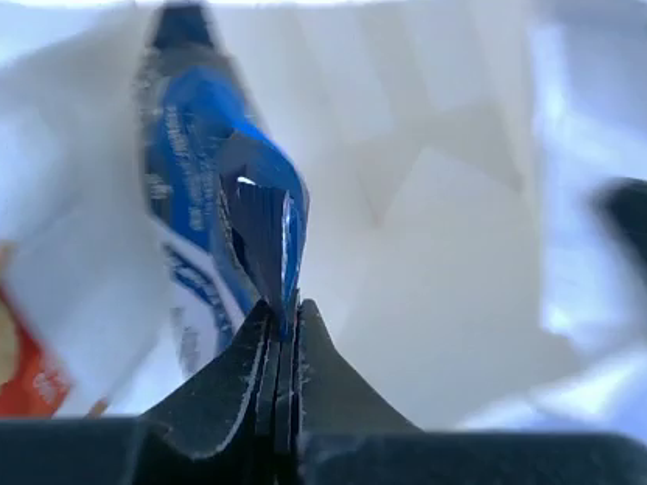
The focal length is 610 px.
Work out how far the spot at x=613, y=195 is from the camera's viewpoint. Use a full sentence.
Seen from the camera, the spot at x=613, y=195 lies at a depth of 7.9 inches.
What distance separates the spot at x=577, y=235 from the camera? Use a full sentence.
Along the camera's viewing axis, the spot at x=577, y=235 is 8.3 inches out.
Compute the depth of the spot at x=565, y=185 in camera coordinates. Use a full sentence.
Relative to the camera, the spot at x=565, y=185 sits at a depth of 8.1 inches.
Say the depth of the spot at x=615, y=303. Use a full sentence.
The z-distance from the camera to the spot at x=615, y=303 is 8.4 inches.
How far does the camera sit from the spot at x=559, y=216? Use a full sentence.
The spot at x=559, y=216 lies at roughly 8.4 inches from the camera.
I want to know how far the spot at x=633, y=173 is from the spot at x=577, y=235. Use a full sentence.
From the spot at x=633, y=173 to the spot at x=577, y=235 it is 1.1 inches.
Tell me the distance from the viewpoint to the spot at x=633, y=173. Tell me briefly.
The spot at x=633, y=173 sits 7.9 inches from the camera.
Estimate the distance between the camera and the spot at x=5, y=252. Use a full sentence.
Looking through the camera, the spot at x=5, y=252 is about 9.1 inches away.
